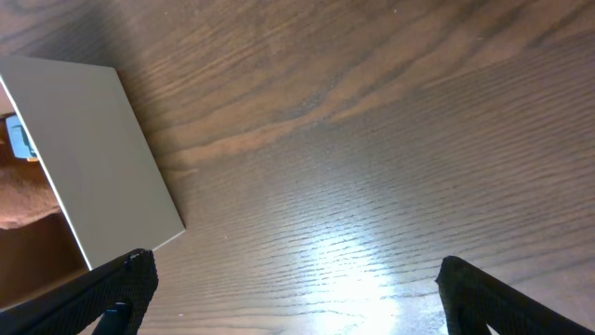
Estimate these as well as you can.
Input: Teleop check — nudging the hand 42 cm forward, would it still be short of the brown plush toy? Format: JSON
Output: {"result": false}
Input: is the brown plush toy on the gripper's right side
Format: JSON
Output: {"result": false}
